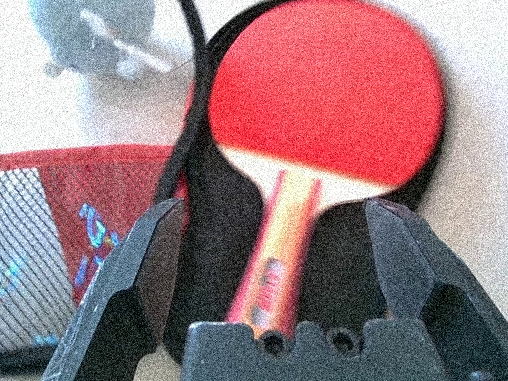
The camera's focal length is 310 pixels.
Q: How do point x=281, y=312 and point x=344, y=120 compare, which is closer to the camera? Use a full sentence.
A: From the camera's viewpoint, the closer of point x=281, y=312 and point x=344, y=120 is point x=281, y=312.
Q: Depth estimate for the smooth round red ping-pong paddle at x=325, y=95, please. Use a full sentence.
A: The range from the camera to the smooth round red ping-pong paddle at x=325, y=95 is 0.20 metres.
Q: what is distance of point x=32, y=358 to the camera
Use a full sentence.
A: The depth of point x=32, y=358 is 0.17 metres.
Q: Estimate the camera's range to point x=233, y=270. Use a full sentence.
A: The estimated depth of point x=233, y=270 from the camera is 0.18 metres.
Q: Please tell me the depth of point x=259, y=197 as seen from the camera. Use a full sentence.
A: The distance from the camera to point x=259, y=197 comes out to 0.19 metres.
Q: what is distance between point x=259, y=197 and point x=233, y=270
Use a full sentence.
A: Going straight from point x=259, y=197 to point x=233, y=270 covers 0.04 metres.
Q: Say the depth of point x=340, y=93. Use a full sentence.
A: Point x=340, y=93 sits 0.20 metres from the camera.
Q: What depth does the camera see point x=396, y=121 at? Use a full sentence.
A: The z-distance from the camera to point x=396, y=121 is 0.19 metres.
